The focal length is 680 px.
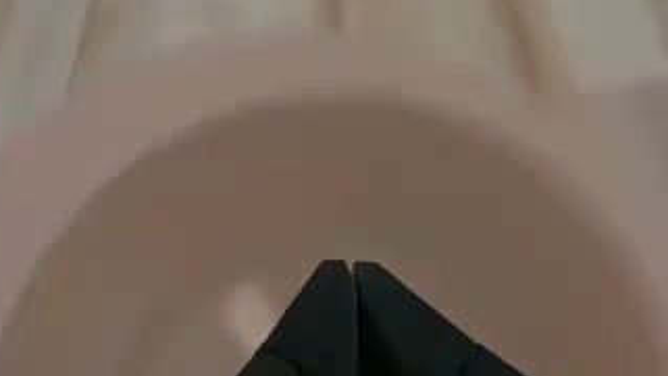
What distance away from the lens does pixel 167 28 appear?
0.34 m

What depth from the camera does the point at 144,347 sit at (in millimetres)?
217

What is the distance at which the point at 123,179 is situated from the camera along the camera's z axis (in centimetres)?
20.2

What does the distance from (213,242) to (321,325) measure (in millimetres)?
145

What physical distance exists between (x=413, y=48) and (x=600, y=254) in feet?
0.53

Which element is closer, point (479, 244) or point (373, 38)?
point (479, 244)

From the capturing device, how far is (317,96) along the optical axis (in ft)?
0.67

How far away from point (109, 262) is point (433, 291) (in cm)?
10.0

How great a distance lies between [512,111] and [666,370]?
0.256 feet

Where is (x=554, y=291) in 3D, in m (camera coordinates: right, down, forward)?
(0.055, 0.026, 0.174)

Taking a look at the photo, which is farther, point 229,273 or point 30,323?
point 229,273

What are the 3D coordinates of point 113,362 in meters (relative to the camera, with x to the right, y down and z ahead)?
(-0.070, 0.055, 0.211)

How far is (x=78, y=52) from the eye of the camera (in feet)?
1.09

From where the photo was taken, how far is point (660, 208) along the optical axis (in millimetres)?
249

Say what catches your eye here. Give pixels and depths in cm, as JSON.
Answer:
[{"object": "pink bowl", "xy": [263, 239], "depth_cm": 22.2}]

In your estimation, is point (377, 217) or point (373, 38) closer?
point (377, 217)

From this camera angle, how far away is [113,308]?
21.0 cm

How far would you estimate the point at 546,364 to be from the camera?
0.17 meters
